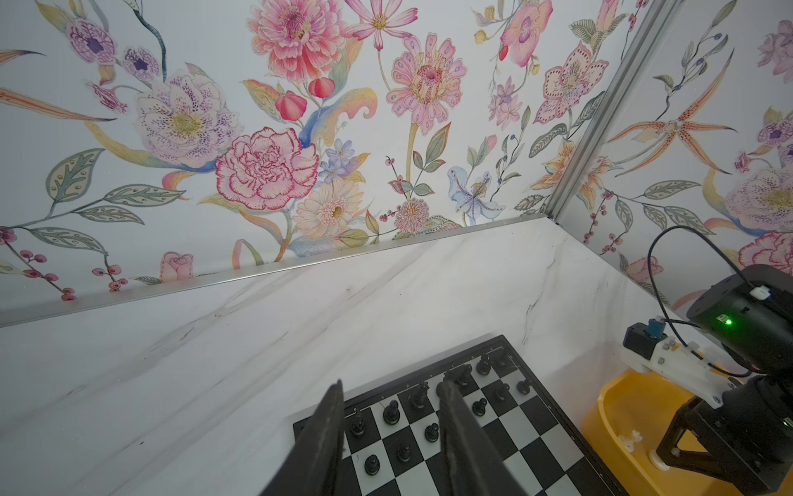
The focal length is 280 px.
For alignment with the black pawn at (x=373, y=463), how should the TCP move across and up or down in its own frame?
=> left by 18 millimetres, then down by 232 millimetres
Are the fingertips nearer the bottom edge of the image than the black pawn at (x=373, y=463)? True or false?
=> false
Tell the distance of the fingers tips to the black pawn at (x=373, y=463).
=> 253 millimetres
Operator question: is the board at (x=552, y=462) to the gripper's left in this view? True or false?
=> false
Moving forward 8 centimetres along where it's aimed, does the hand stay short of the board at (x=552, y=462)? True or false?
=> true
